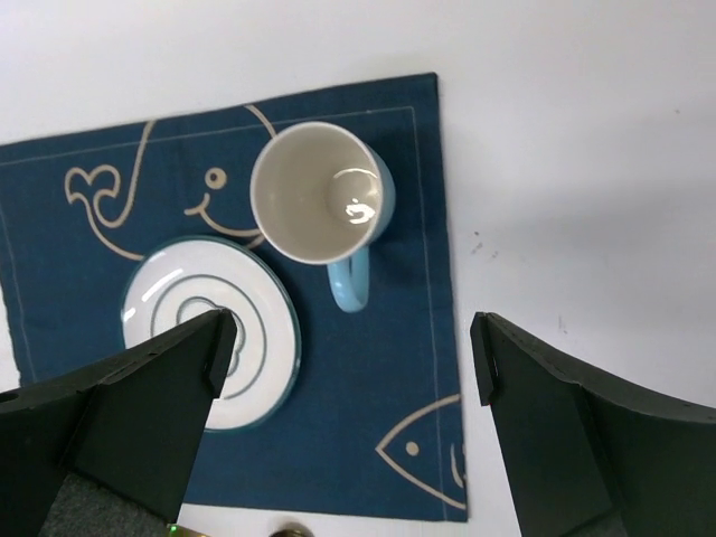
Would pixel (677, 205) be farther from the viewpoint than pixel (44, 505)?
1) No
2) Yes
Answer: 2) Yes
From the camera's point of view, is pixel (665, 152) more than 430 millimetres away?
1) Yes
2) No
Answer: 2) No
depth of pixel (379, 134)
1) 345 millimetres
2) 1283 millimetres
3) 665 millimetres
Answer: 1) 345 millimetres
